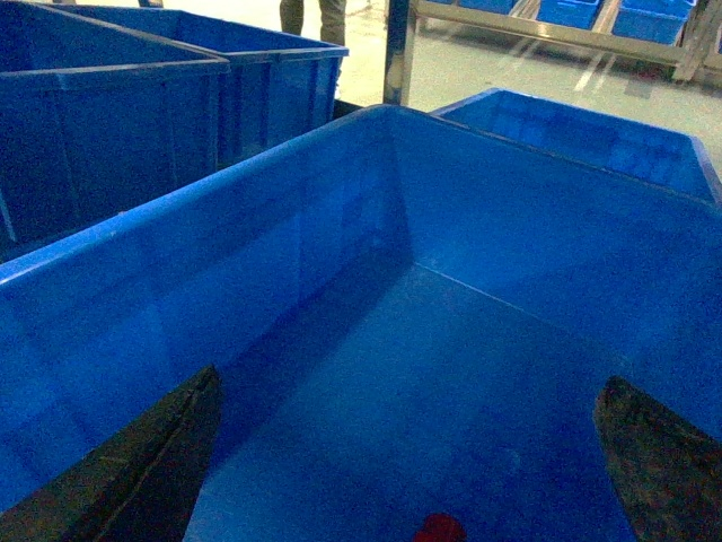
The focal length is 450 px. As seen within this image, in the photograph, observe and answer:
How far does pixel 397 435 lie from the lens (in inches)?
13.70

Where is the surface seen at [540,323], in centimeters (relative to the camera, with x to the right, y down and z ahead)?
(17.7, 4.3, 46.1)

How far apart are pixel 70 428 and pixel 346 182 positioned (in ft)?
0.935

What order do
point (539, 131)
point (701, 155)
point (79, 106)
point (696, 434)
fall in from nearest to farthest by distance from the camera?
point (696, 434) < point (79, 106) < point (701, 155) < point (539, 131)

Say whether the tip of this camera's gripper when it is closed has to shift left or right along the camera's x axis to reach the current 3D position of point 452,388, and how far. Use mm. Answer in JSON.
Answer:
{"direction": "right", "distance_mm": 64}

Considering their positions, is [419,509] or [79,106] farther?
[79,106]

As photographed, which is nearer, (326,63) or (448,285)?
(448,285)

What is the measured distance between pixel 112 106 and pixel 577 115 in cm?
68.9

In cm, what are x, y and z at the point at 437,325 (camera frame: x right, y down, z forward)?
(6.8, 4.3, 44.4)

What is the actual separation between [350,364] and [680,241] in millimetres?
290

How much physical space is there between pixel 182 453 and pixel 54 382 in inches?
7.72

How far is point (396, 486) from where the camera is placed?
0.317 meters

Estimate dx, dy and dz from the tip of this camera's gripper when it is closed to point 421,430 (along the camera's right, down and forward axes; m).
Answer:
(0.033, 0.094, 0.253)

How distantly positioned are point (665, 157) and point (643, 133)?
0.051 metres

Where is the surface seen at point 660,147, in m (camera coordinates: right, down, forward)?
(0.463, -0.213, 0.709)

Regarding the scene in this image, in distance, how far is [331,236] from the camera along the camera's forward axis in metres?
0.438

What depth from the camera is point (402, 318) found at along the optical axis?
0.445m

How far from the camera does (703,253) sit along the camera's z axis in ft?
1.164

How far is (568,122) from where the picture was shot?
0.757m

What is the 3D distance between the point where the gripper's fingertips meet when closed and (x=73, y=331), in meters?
0.202

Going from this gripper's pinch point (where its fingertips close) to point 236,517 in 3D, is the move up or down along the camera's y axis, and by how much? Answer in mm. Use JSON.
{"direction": "down", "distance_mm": 127}

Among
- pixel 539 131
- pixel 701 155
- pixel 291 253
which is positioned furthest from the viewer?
pixel 539 131

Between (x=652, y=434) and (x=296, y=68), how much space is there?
83.3 cm

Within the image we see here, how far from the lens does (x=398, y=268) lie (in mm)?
505

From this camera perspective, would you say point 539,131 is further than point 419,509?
Yes

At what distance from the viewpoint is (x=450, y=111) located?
23.56 inches

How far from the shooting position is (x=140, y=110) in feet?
1.743
